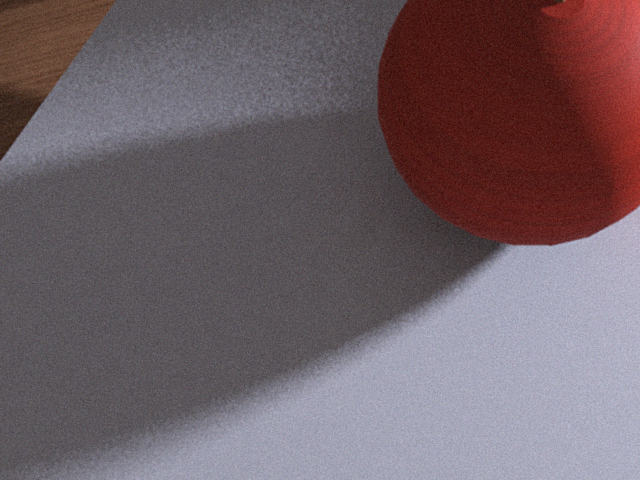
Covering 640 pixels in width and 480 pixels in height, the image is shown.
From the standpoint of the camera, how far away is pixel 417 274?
0.811ft

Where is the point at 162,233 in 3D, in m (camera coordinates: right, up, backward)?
(-0.037, 0.002, -0.252)

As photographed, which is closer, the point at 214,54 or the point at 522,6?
the point at 522,6

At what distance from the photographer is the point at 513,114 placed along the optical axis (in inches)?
7.99

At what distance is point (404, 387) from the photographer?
0.769 ft

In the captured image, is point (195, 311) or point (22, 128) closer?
point (195, 311)

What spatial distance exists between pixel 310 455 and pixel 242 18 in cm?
11.7

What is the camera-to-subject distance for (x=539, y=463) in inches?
8.93

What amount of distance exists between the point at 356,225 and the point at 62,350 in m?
0.072

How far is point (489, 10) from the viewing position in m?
0.207

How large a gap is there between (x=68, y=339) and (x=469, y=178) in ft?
0.314

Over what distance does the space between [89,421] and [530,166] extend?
0.350 ft

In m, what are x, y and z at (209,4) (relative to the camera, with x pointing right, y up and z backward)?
(-0.029, 0.062, -0.283)

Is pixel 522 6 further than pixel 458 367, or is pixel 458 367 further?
pixel 458 367

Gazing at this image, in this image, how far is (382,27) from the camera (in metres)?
0.280

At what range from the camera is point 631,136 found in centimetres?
20.6

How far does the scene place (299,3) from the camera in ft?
0.931

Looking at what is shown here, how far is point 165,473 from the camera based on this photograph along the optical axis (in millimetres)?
226

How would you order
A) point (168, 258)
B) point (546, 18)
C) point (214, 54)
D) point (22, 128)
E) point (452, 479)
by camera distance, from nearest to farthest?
point (546, 18) < point (452, 479) < point (168, 258) < point (214, 54) < point (22, 128)

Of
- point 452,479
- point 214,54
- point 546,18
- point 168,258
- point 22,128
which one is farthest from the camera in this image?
point 22,128

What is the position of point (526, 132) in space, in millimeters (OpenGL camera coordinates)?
(39, 20, -203)

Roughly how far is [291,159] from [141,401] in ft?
0.226

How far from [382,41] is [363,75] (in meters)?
0.012
